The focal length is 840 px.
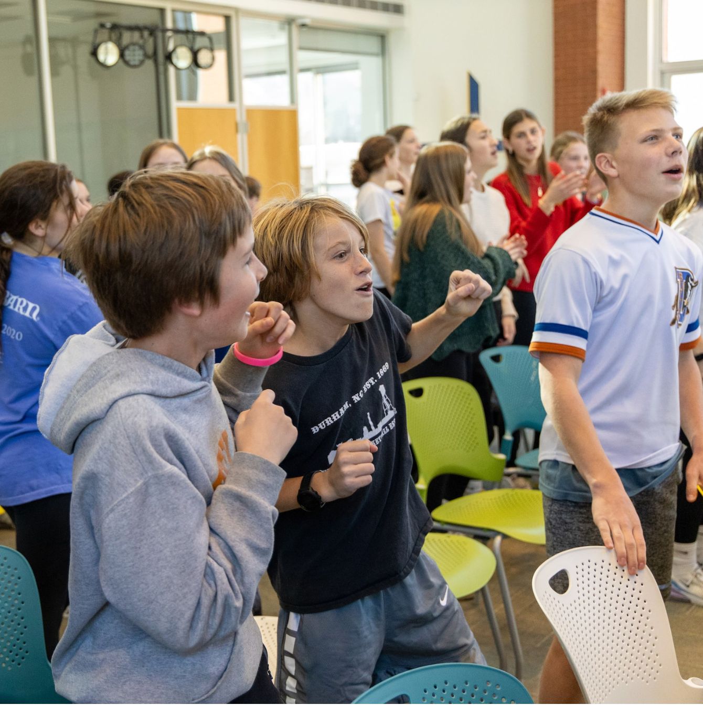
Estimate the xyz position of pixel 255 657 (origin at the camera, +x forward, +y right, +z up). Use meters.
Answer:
(1.18, -0.14, -0.43)

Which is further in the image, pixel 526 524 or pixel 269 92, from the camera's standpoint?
pixel 269 92

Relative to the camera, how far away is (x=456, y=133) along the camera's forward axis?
432 cm

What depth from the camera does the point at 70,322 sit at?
7.04 feet

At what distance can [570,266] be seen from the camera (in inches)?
68.4

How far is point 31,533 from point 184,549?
1.31 m

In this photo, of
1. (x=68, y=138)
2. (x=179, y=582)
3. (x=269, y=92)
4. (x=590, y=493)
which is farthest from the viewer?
(x=269, y=92)

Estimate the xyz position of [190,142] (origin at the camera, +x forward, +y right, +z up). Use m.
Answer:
(7.71, -1.48, 1.93)

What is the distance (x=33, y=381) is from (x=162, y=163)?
5.35ft

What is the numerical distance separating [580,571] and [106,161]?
252 inches

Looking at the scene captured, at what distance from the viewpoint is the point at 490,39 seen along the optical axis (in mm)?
9625

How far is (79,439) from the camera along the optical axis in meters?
1.05

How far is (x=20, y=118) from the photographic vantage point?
6.44 m

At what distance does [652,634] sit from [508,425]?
179cm

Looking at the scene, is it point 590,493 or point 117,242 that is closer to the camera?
point 117,242

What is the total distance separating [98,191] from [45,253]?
516 cm

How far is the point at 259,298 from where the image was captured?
5.30ft

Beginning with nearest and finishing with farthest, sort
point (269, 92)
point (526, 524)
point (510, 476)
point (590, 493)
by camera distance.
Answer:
point (590, 493) → point (526, 524) → point (510, 476) → point (269, 92)

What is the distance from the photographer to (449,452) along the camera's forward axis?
2.89m

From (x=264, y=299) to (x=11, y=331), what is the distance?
0.91m

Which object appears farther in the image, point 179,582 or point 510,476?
point 510,476

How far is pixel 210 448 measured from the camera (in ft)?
3.75

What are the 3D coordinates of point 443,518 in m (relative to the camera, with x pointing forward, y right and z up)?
(2.69, 0.29, -0.53)
